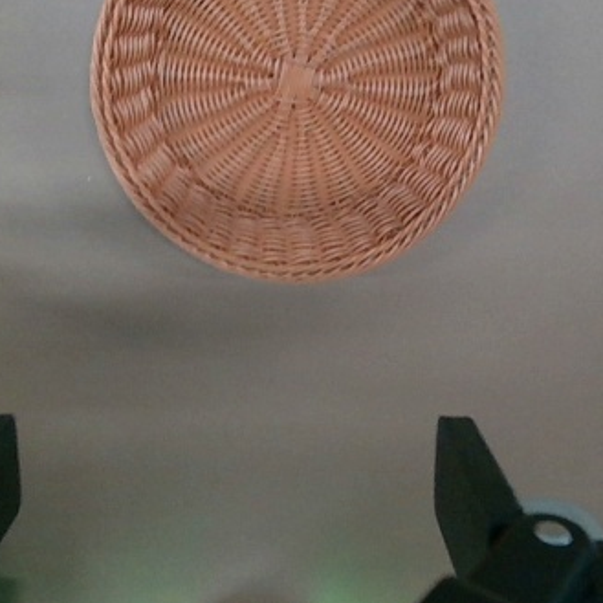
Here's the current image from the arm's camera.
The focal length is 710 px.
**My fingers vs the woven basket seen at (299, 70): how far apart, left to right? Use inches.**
1.0 right

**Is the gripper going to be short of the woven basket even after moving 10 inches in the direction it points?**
yes

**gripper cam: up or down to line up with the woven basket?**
up

